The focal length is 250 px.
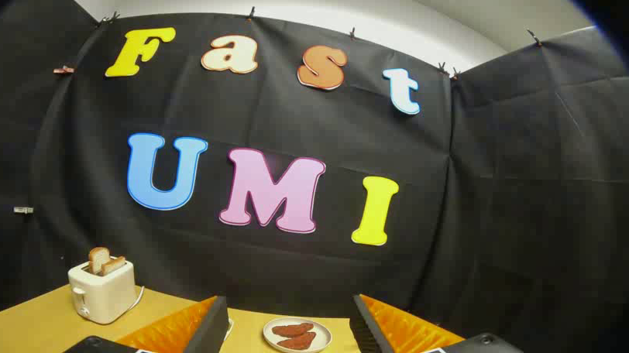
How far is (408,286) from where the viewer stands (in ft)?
3.057

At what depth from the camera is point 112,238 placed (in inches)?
27.45

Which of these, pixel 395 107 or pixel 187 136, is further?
pixel 395 107

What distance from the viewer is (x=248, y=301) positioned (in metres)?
0.787

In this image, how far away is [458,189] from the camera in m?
0.992

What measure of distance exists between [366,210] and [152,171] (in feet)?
2.616

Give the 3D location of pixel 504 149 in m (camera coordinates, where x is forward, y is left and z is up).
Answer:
(0.799, -0.760, 0.140)

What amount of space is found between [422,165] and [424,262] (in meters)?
0.474

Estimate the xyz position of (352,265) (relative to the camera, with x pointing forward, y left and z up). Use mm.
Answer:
(887, -148, -379)

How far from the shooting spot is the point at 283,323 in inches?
25.11

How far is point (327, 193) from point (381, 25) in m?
1.169

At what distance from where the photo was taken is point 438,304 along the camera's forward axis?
84.7 cm

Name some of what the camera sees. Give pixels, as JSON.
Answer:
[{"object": "tabletop", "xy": [25, 337]}]

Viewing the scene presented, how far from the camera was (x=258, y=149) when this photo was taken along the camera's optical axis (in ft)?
2.831

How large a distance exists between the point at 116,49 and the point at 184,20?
36.4 cm

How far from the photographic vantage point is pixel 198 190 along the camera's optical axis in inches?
31.48
